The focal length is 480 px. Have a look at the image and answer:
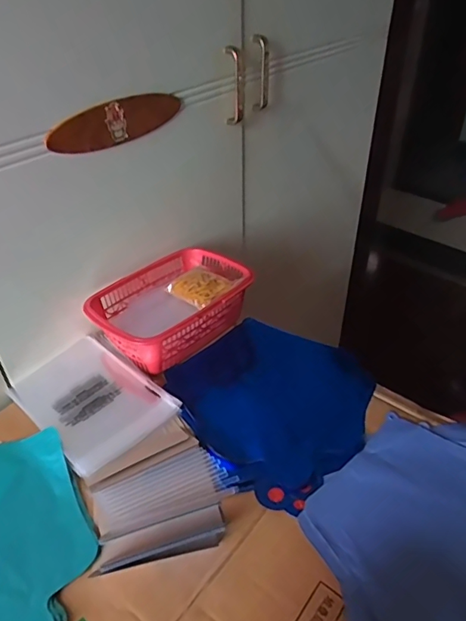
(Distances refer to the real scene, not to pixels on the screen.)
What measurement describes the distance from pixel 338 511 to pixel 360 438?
0.095 m

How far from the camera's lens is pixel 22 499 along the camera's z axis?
489mm

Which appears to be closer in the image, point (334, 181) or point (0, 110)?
point (0, 110)

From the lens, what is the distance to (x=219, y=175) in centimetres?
79.5

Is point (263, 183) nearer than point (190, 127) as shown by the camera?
No

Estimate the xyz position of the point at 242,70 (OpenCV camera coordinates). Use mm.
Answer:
(13, -347, 693)

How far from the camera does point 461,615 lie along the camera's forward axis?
415mm

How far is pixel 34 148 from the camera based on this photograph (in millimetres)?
524

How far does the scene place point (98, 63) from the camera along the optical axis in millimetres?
641

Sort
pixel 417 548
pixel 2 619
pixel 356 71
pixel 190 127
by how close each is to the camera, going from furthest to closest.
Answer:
pixel 356 71, pixel 190 127, pixel 417 548, pixel 2 619

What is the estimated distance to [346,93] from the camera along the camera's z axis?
122.4cm

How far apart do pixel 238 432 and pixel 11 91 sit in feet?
1.753

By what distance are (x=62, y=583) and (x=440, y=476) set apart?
38.7 cm

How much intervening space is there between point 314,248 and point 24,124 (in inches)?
38.29

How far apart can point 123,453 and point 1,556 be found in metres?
0.144

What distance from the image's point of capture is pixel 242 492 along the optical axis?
48.7 cm

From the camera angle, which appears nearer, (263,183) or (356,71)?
(356,71)

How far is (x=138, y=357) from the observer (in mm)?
615

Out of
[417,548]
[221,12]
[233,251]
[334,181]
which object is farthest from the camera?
[334,181]

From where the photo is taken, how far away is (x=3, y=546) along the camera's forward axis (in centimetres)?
45.2

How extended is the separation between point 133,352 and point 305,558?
311 mm

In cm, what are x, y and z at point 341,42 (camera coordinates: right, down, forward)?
(25.9, -64.3, 115.0)

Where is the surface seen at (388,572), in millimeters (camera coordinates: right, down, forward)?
(142, 238, 437)
